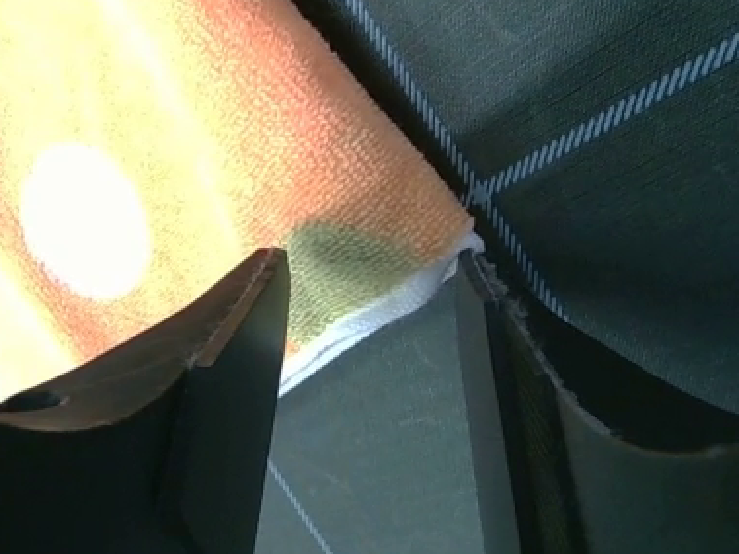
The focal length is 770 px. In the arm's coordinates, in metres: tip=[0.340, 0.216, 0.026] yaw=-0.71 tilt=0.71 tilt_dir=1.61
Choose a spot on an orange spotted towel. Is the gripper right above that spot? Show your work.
Orange spotted towel: pixel (43, 100)
Going straight down, the gripper lands at: (376, 263)
Gap right in the image: about -0.104 m
Gap up in the image: about 0.016 m
Image right, in the arm's axes = (cos(yaw), sin(yaw)) = (cos(-0.71), sin(-0.71)) = (0.758, -0.652)
Image up, in the arm's axes = (-sin(yaw), cos(yaw)) = (0.652, 0.758)
Move = gap right * image right + gap up * image up = -0.104 * (0.758, -0.652) + 0.016 * (0.652, 0.758) = (-0.068, 0.080) m
New position = tip + move = (0.340, 0.216) + (-0.068, 0.080) = (0.272, 0.296) m
Length of the move = sqrt((-0.068)^2 + 0.080^2) = 0.105 m
Lined up (within 0.02 m)? 0.105 >= 0.02, so no
